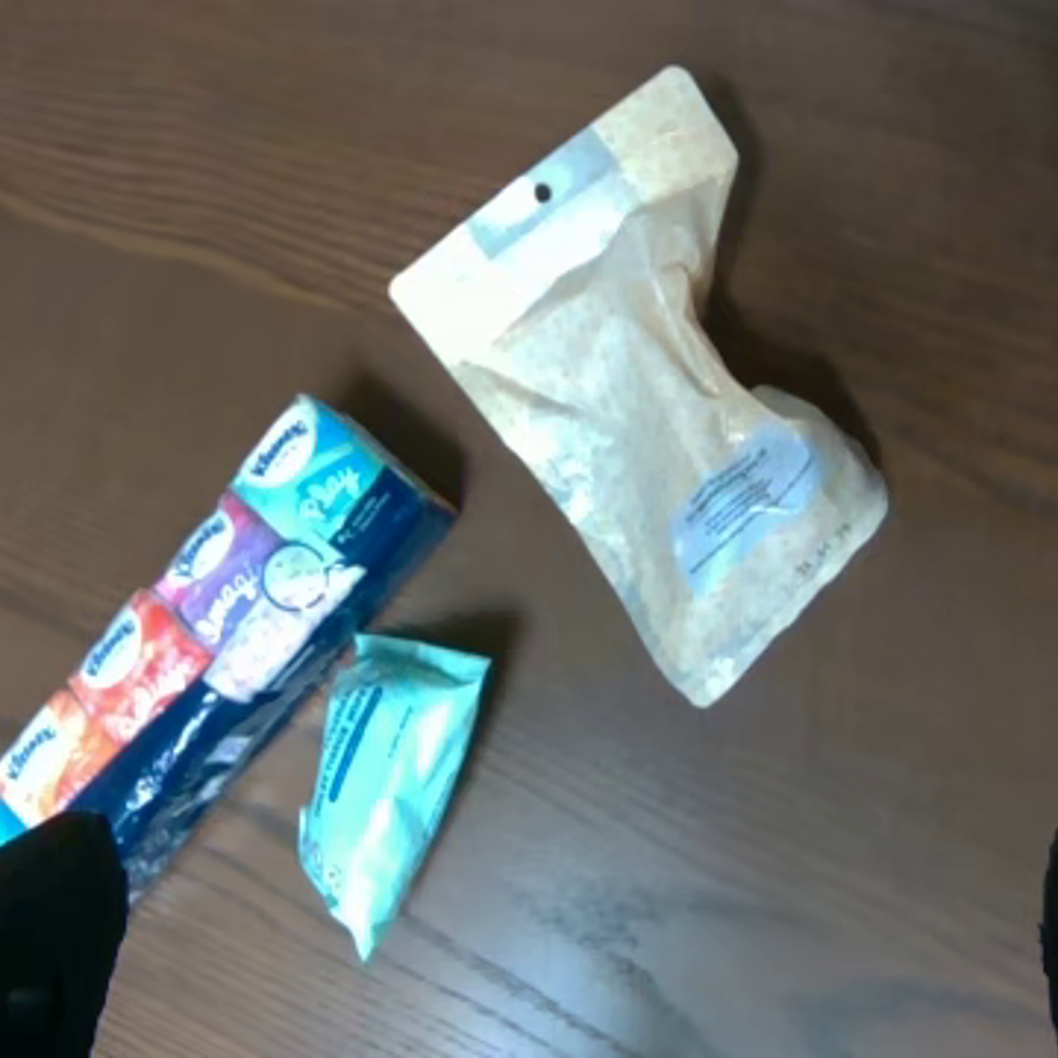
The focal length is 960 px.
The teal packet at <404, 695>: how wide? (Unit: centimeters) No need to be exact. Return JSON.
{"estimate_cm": 5}
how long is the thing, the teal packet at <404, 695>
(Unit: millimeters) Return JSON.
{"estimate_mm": 112}
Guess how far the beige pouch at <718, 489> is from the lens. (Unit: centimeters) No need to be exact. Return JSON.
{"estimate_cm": 36}
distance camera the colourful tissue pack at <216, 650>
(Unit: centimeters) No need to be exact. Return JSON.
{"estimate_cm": 38}
